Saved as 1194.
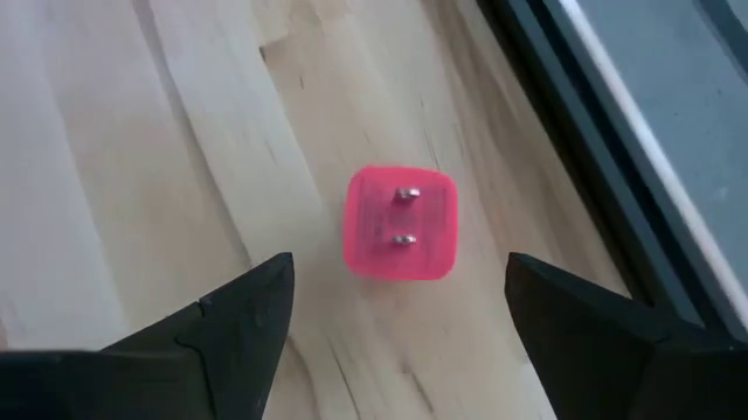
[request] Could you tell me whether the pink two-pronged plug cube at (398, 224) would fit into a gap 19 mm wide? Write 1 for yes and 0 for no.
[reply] 0
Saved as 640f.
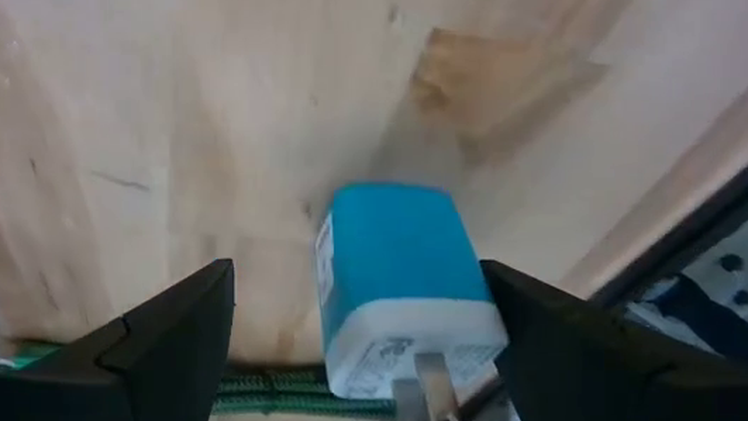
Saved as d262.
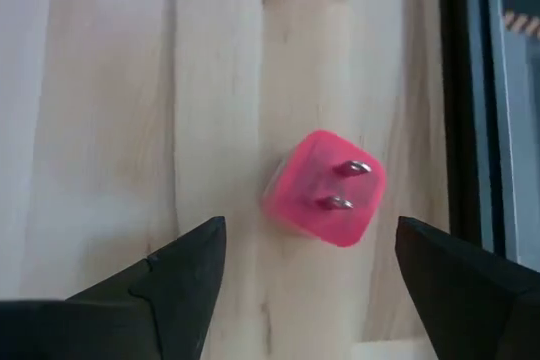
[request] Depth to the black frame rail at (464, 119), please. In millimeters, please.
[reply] It's about 157 mm away.
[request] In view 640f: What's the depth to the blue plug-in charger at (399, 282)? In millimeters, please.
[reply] Roughly 85 mm.
